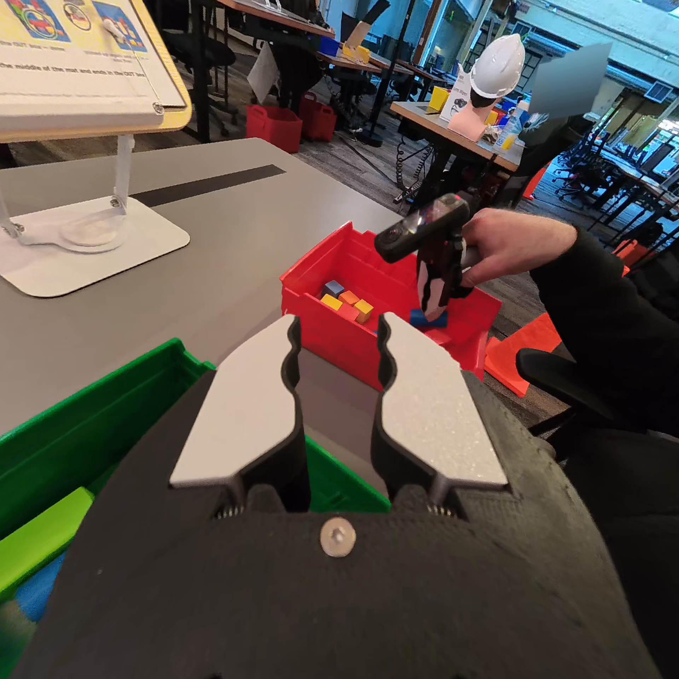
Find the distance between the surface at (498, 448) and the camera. 7 centimetres
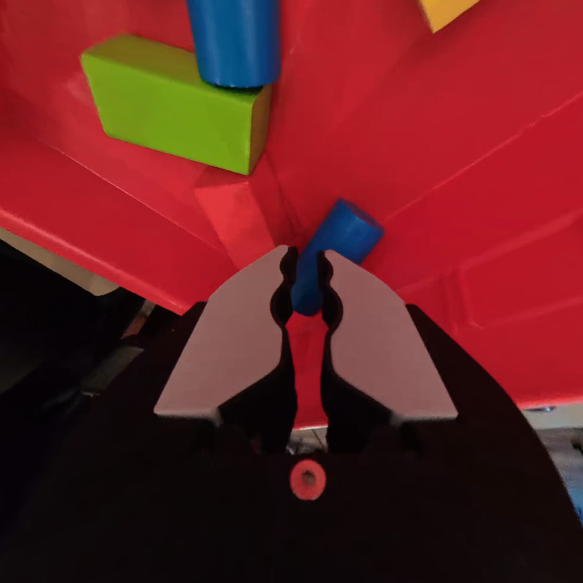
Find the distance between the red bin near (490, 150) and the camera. 12 centimetres
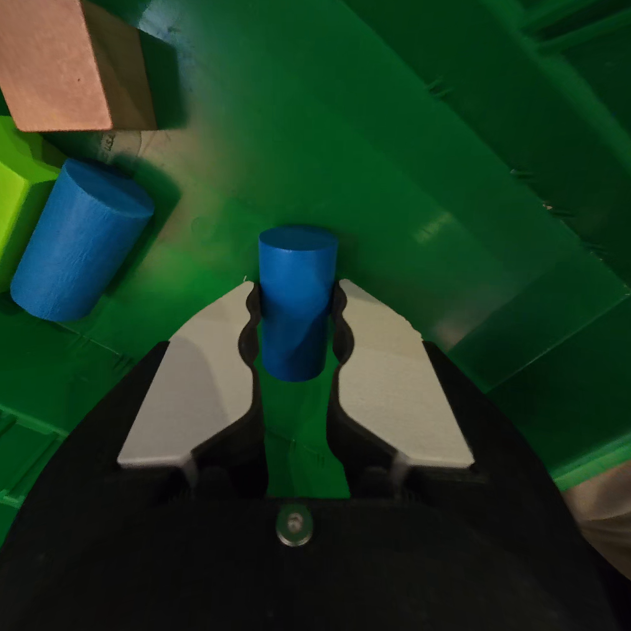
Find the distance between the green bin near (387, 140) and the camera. 12 centimetres
